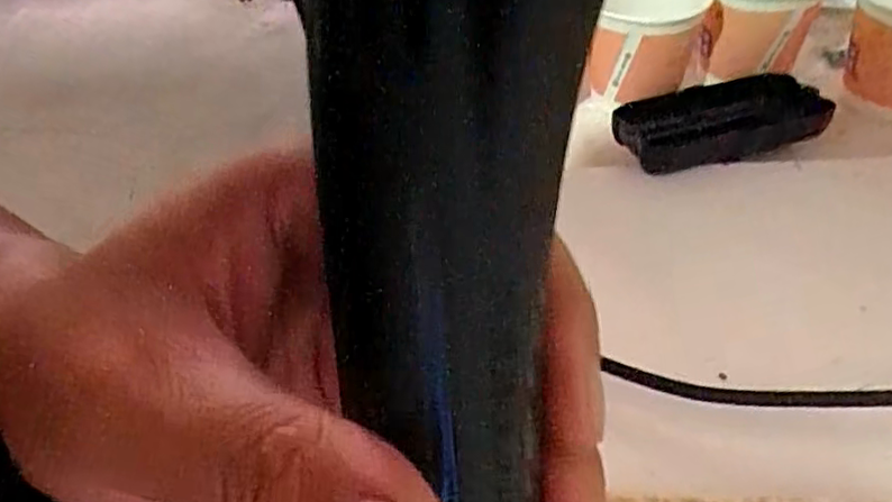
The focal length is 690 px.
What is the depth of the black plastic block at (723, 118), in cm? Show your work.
Edge pixels: (617, 142), (834, 102)
Real span: about 12.4 cm
Span in pixels = sqrt((834 - 617)^2 + (142 - 102)^2) = 221 px
Distance from the camera = focal length * real span / span in pixels = 690 * 12.4 / 221 = 38.7 cm
